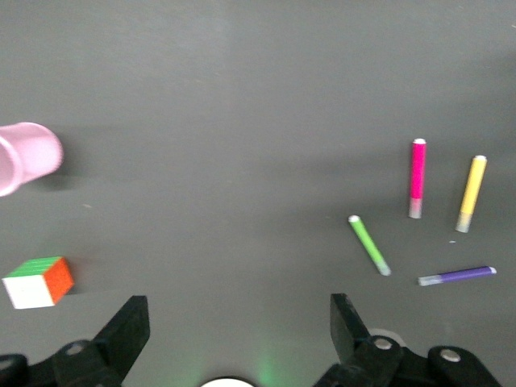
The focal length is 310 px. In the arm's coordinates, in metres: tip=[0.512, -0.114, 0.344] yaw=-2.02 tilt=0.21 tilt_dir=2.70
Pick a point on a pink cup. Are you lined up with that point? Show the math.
Pink cup: pixel (31, 149)
Spot straight below the gripper: (253, 170)
Error right in the picture: about -0.300 m
Error up in the picture: about 0.052 m
Picture right, in the arm's axes = (cos(yaw), sin(yaw)) = (cos(-2.02), sin(-2.02)) = (-0.434, -0.901)
Picture up, in the arm's axes = (-sin(yaw), cos(yaw)) = (0.901, -0.434)
Move = error right * picture right + error up * picture up = -0.300 * (-0.434, -0.901) + 0.052 * (0.901, -0.434) = (0.177, 0.248) m
Goal = tip + move = (0.512, -0.114) + (0.177, 0.248) = (0.689, 0.134) m
Distance to move = sqrt(0.177^2 + 0.248^2) = 0.305 m
Lined up (within 0.02 m)? 0.305 >= 0.02, so no
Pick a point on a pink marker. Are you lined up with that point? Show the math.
Pink marker: pixel (418, 144)
Spot straight below the gripper: (253, 170)
Error right in the picture: about 0.259 m
Error up in the picture: about 0.037 m
Picture right, in the arm's axes = (cos(yaw), sin(yaw)) = (cos(-2.02), sin(-2.02)) = (-0.434, -0.901)
Picture up, in the arm's axes = (-sin(yaw), cos(yaw)) = (0.901, -0.434)
Move = error right * picture right + error up * picture up = 0.259 * (-0.434, -0.901) + 0.037 * (0.901, -0.434) = (-0.079, -0.249) m
Goal = tip + move = (0.512, -0.114) + (-0.079, -0.249) = (0.433, -0.363) m
Distance to move = sqrt((-0.079)^2 + (-0.249)^2) = 0.261 m
Lined up (within 0.02 m)? 0.261 >= 0.02, so no
